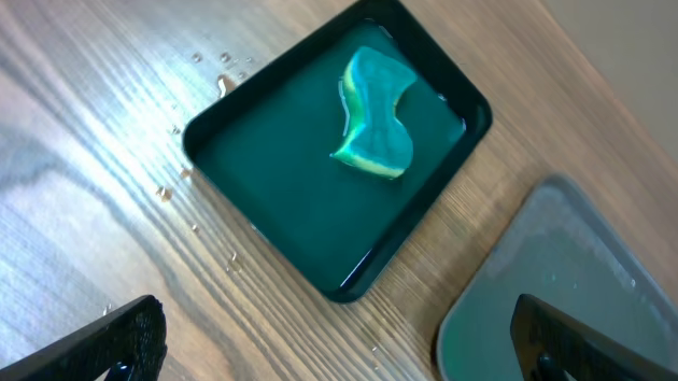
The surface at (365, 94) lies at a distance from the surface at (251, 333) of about 22.8 cm.
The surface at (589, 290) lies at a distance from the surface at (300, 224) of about 36.3 cm.
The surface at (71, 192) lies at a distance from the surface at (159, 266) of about 8.3 cm.
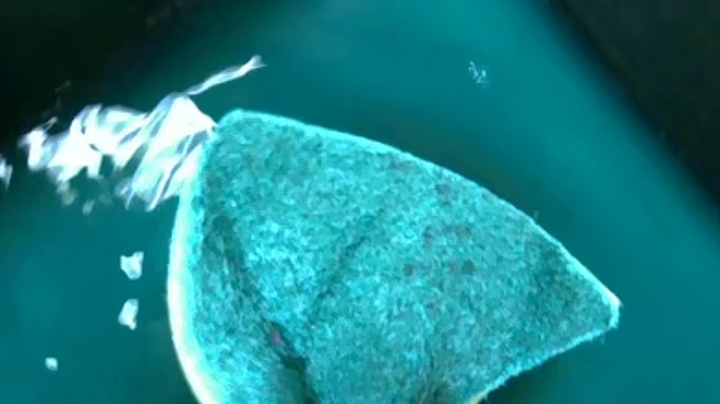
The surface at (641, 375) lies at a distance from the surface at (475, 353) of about 4.5 cm.
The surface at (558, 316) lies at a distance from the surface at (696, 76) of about 4.9 cm.
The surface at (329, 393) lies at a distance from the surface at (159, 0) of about 7.2 cm.
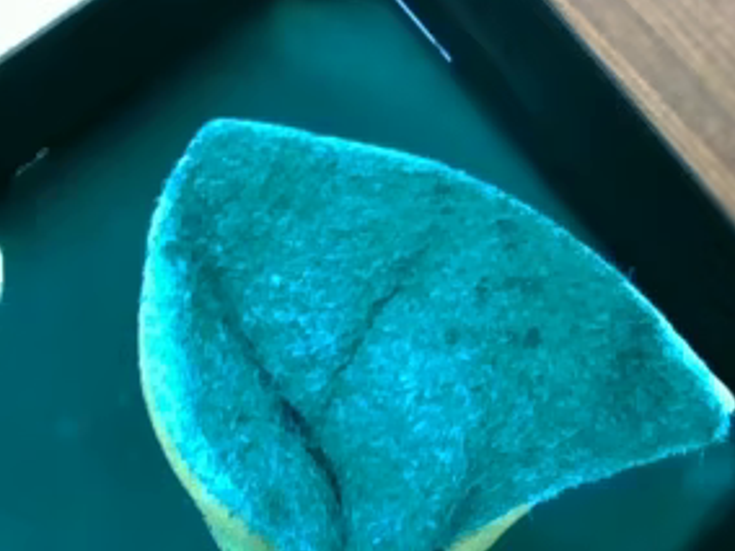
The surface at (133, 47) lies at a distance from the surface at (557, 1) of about 11.7 cm.
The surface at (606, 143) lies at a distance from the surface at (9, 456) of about 14.6 cm.
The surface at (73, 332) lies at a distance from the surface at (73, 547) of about 4.5 cm.
